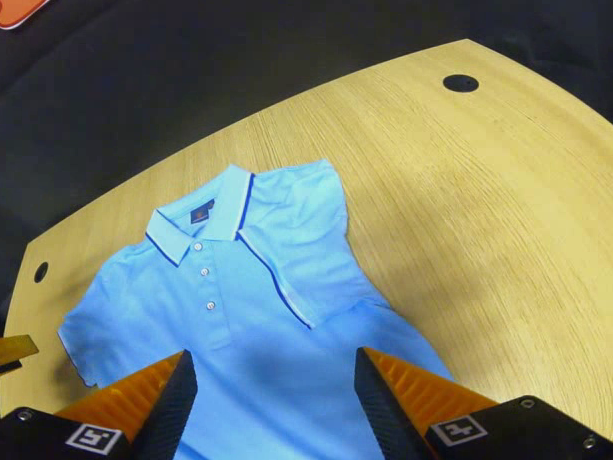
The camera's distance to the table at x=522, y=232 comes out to 0.25 m.
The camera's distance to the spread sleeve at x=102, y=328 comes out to 0.32 m.
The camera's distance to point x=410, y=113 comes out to 0.38 m.
